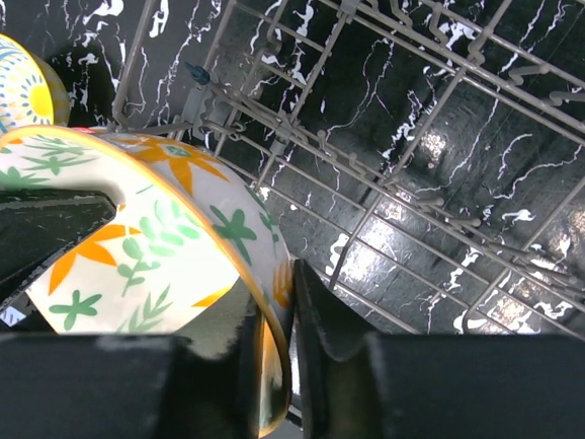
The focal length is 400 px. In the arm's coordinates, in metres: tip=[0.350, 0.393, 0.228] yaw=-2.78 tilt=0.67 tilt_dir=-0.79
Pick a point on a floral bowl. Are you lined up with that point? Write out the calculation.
Floral bowl: pixel (9, 89)
Spot straight below the gripper: (356, 173)
Gap right in the image ≈ -0.353 m
Gap up in the image ≈ 0.076 m
Image right, in the arm's axes = (cos(yaw), sin(yaw)) = (cos(-2.78), sin(-2.78)) = (-0.935, -0.354)
Image up, in the arm's axes = (-sin(yaw), cos(yaw)) = (0.354, -0.935)
Move = gap right × image right + gap up × image up = -0.353 × (-0.935, -0.354) + 0.076 × (0.354, -0.935) = (0.357, 0.054) m
Goal = tip + move = (0.350, 0.393) + (0.357, 0.054) = (0.707, 0.447) m
Distance to move = √(0.357² + 0.054²) = 0.361 m
Lined up (within 0.02 m)? 0.361 ≥ 0.02, so no
